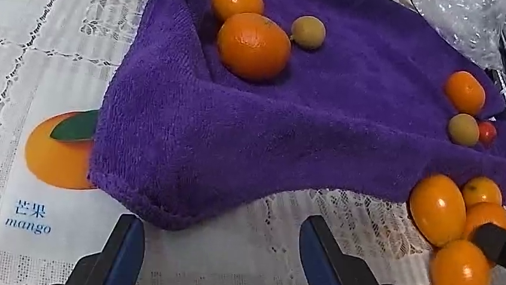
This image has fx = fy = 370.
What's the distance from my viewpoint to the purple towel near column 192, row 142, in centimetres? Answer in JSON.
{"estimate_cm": 13.3}
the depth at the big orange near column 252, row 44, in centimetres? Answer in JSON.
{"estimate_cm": 18.7}
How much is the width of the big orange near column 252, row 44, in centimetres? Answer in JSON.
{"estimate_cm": 4.0}
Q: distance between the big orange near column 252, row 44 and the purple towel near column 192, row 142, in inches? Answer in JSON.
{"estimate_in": 3.0}
